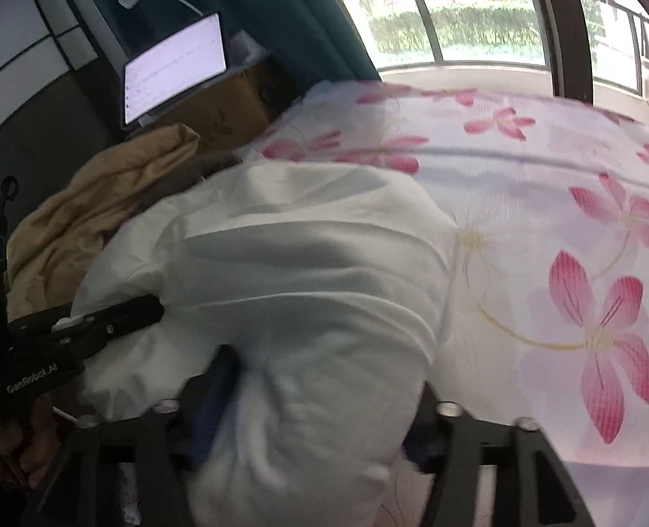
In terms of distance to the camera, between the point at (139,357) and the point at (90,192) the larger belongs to the point at (90,192).
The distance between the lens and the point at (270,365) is 3.7 inches.
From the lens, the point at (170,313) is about 5.5 inches away.
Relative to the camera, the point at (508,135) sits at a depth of 9.4 inches.
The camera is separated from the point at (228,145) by 17.6 inches.
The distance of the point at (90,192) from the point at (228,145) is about 11.2 inches.
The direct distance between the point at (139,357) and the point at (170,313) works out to 1.2 inches.
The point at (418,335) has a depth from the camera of 3.2 inches.
